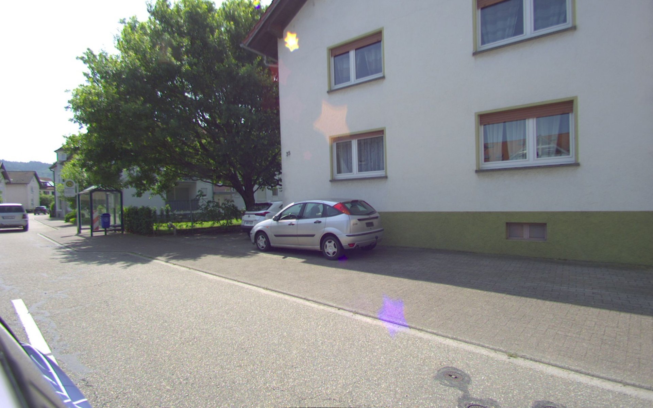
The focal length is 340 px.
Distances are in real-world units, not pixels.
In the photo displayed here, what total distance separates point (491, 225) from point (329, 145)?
5191 millimetres

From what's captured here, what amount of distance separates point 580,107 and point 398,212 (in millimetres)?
4545

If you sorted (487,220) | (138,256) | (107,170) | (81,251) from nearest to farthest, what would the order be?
(487,220)
(138,256)
(81,251)
(107,170)

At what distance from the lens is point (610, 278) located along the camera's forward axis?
573 centimetres

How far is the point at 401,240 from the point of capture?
370 inches

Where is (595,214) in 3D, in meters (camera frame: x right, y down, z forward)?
(5.52, 0.22, 6.84)

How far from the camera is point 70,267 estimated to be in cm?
864

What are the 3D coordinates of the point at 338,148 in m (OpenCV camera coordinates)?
(0.56, -1.73, 11.07)

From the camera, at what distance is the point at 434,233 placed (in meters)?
8.82

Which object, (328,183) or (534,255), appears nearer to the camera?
(534,255)

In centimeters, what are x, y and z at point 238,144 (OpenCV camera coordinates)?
(-430, -293, 1750)

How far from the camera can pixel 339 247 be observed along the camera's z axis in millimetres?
7964

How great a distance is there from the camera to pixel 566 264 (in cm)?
687

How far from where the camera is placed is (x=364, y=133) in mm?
10092

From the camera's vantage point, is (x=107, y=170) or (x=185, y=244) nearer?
(x=185, y=244)

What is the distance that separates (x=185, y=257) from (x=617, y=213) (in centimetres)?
1026

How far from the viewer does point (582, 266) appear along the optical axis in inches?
263

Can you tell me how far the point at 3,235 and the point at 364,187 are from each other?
76.0 ft

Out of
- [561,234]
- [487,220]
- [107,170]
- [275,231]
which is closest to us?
[561,234]

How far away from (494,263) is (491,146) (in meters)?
2.96

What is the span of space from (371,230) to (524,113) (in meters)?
4.28

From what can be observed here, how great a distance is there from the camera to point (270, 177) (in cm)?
2509

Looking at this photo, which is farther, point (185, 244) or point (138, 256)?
point (185, 244)
